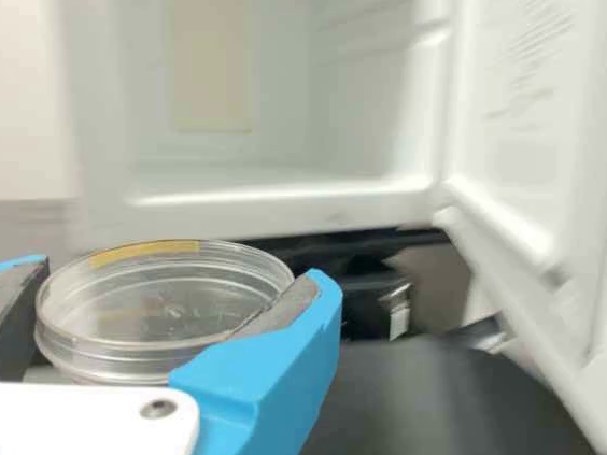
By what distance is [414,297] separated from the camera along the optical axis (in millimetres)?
412

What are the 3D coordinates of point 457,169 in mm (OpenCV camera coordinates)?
(133, -50, 419)

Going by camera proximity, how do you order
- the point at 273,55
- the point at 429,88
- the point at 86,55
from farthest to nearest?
the point at 273,55 → the point at 429,88 → the point at 86,55

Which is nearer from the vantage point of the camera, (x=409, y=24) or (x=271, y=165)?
(x=409, y=24)

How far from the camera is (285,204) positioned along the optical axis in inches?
15.35

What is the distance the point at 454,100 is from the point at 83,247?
32.1 cm

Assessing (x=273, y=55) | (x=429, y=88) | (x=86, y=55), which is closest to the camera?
(x=86, y=55)

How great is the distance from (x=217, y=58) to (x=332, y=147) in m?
0.17

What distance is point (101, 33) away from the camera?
318mm

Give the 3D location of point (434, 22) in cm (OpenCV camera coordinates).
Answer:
(11.6, -18.2, 43.5)

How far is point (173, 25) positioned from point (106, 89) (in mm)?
284

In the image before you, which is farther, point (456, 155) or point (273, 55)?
point (273, 55)

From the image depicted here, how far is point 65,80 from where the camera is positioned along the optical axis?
12.46 inches

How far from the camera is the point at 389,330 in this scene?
0.40 meters

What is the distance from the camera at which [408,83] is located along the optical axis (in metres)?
0.47

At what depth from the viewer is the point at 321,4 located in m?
0.61

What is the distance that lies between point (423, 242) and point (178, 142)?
33.6cm

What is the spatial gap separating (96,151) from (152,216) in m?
0.06

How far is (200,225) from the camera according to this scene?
1.217 feet

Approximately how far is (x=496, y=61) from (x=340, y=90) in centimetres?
26.9

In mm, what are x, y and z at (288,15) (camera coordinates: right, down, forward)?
(-18, -263, 612)

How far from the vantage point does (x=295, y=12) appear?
2.013ft

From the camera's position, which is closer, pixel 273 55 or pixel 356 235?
pixel 356 235
